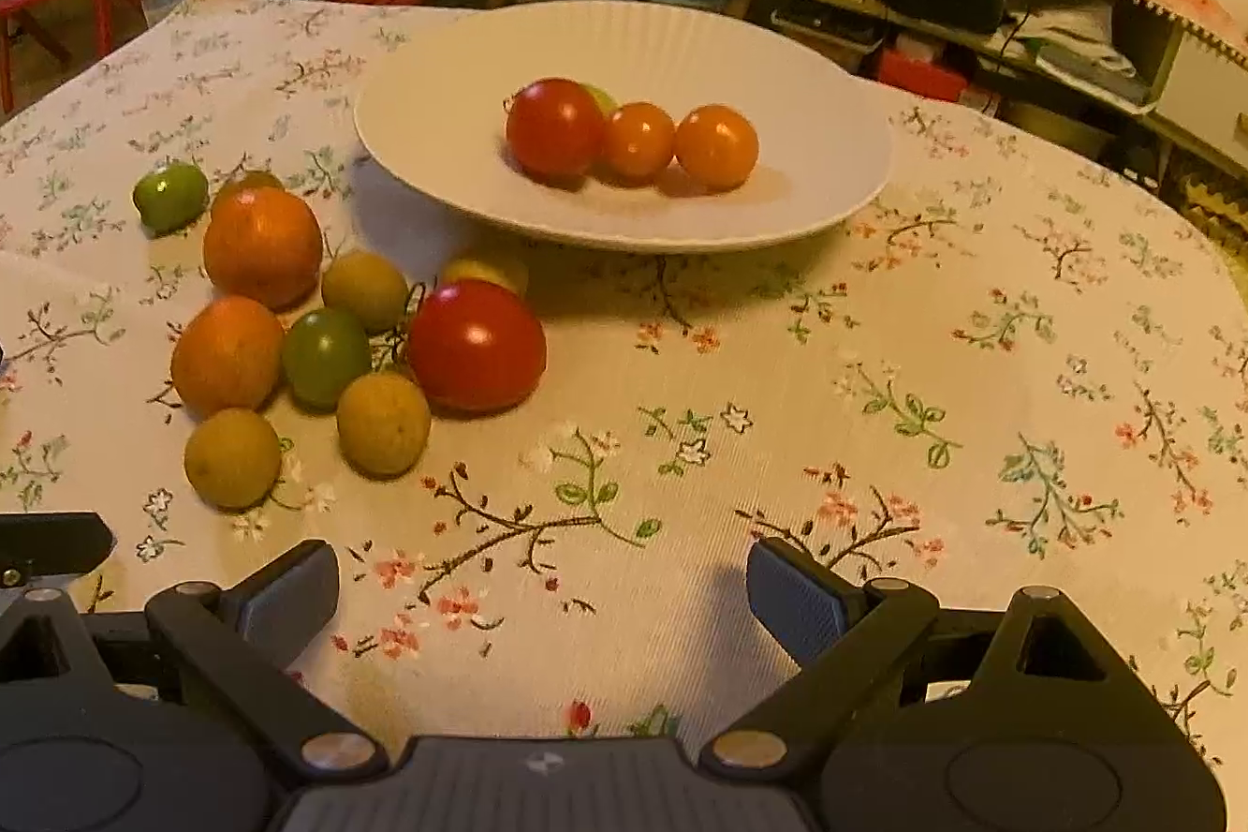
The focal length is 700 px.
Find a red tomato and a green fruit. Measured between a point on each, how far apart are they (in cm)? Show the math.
Red tomato: at (477, 350), depth ≈ 18.2 cm
Green fruit: at (326, 350), depth ≈ 19.0 cm
Offset across the image ≈ 4.4 cm
Depth offset = 19.0 - 18.2 = 0.8 cm
Straight-line distance = √(offset across the image² + depth offset²) = √(4.4² + 0.8²) = 4.5 cm
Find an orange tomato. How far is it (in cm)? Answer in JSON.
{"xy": [716, 147], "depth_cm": 23.7}
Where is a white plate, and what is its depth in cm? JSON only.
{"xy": [431, 117], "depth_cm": 26.4}
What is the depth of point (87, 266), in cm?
25.1
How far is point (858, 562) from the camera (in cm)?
16.0
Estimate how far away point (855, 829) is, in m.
0.041
